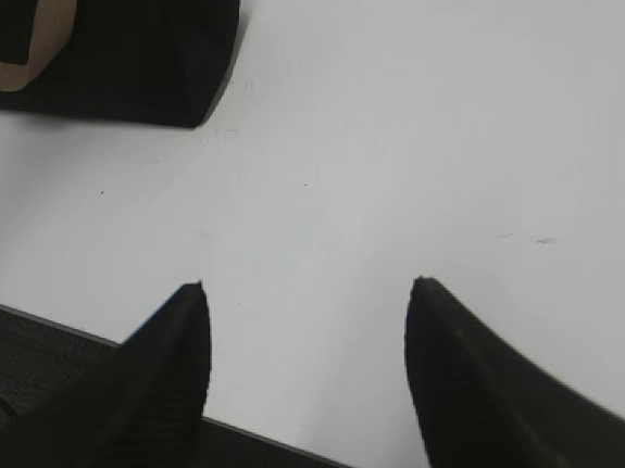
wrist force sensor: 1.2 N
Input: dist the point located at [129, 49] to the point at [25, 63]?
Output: 3.4 inches
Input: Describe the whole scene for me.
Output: A mostly empty white surface with a few small dark marks fills the view, and its near edge drops off to a dark area at the bottom. A black object with a tan or brown part sits in the top left corner. Two dark gripper fingers reach in from the bottom.
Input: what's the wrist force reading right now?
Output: The wrist force sensor reads 1.2 N.
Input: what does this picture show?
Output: It shows a scuffed white surface seen past two dark gripper fingers, with a black and tan object partly in view at the top left.
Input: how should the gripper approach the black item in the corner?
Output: Slowly, after getting it fully in view.
